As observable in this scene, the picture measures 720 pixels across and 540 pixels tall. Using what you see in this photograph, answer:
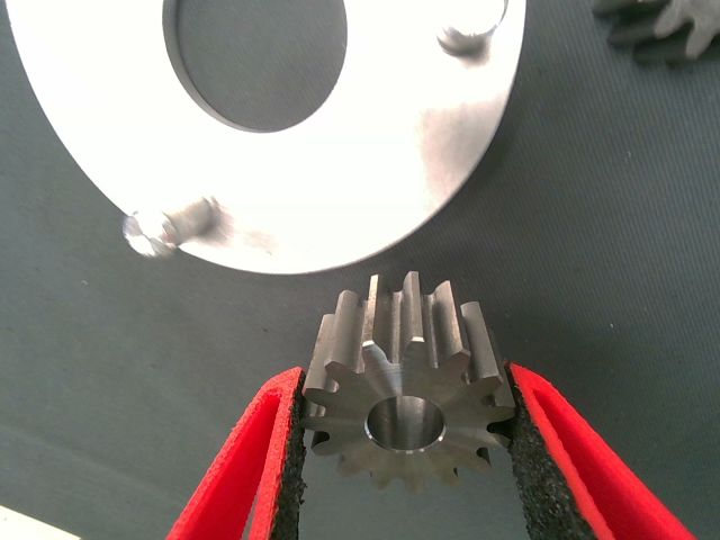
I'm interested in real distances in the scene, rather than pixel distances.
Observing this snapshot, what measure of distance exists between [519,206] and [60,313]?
168 mm

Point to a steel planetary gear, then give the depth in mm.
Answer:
(407, 406), 92 mm

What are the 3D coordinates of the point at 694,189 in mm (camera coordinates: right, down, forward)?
(94, -25, 121)

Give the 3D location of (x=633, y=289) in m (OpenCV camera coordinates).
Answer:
(0.085, 0.004, 0.135)

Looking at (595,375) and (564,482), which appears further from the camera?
(595,375)

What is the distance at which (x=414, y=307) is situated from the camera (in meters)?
0.083

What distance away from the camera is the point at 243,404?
6.66 inches

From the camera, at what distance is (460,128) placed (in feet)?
0.377

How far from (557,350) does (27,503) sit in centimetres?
25.0

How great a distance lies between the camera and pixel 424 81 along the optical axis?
0.111 metres

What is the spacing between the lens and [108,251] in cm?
14.9

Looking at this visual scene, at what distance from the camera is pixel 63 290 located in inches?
6.23

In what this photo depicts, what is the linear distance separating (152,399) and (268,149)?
0.378 feet

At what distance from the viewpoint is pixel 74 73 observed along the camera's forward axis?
11.8cm

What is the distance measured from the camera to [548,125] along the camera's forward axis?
11.9 cm

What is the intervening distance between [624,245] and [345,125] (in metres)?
0.090

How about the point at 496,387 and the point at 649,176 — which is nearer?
the point at 496,387

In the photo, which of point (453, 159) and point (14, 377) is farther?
point (14, 377)
